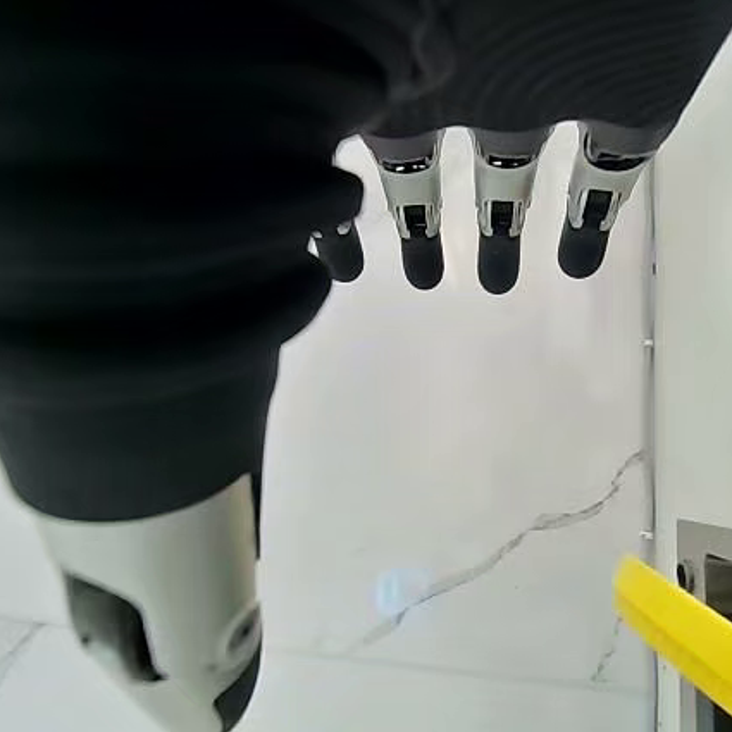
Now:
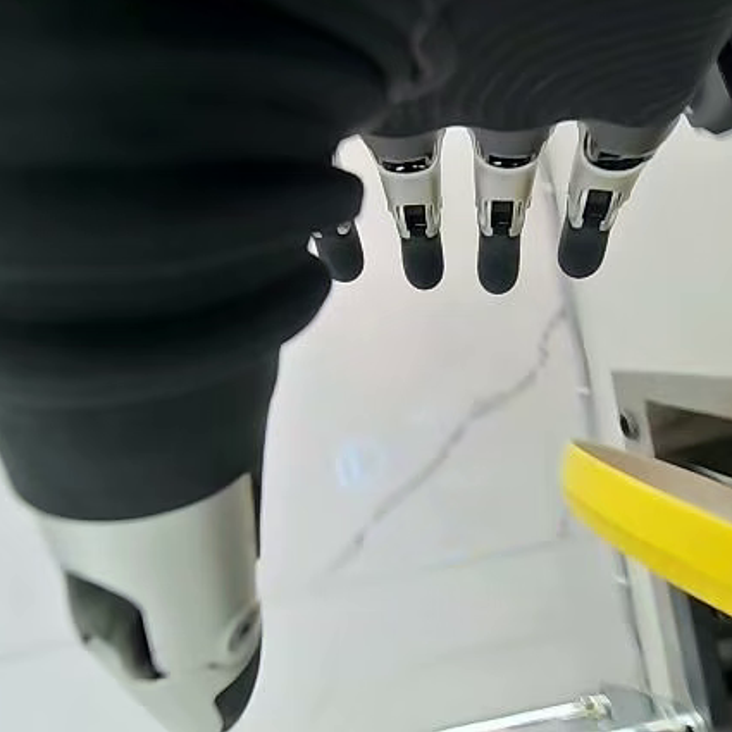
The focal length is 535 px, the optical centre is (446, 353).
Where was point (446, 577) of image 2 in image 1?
[471, 685]
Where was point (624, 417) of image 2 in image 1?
[682, 565]
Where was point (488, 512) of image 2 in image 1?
[527, 630]
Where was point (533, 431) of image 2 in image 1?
[588, 562]
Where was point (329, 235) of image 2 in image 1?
on the gripper
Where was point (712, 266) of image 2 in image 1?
out of view
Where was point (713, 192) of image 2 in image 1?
out of view
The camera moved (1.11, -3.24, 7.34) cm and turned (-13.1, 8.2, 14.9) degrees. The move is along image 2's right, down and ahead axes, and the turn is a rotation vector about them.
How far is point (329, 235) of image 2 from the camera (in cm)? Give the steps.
Same point in image 1: it moves with the camera, so can't triangulate
Estimated depth ~ 16.7 cm
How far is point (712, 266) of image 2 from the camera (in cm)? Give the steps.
Same point in image 1: out of view, so can't triangulate
Estimated depth ~ 34.6 cm
